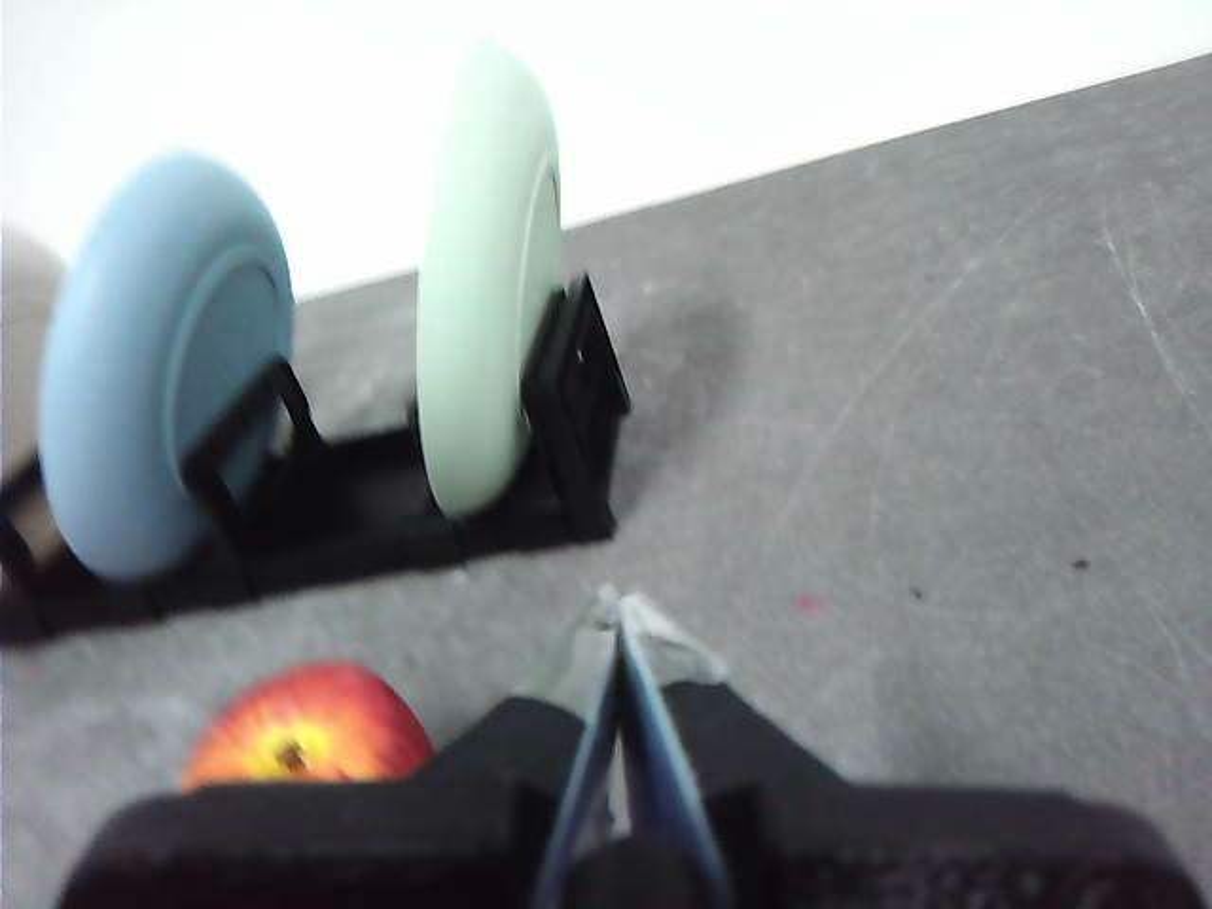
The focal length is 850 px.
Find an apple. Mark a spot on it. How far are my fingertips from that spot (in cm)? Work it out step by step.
Where the fingertips would meet: at (620, 616), depth: about 13.4 cm
Apple: at (322, 720), depth: about 24.1 cm
Forward = object depth - fingertip depth = 24.1 - 13.4 = 10.7 cm
Right of the fingertips: about -8.4 cm
Down from the fingertips: about 5.0 cm
Distance = sqrt(forward^2 + right^2 + down^2) = sqrt(10.7^2 + (-8.4)^2 + 5.0^2) = 14.5 cm
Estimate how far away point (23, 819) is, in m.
0.328
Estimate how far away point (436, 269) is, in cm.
28.0
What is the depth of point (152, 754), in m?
0.341
